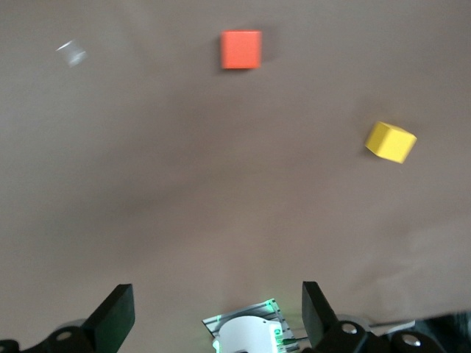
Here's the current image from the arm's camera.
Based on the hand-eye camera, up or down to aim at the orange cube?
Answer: up
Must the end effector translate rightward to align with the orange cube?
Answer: yes
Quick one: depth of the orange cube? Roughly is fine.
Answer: 16 inches
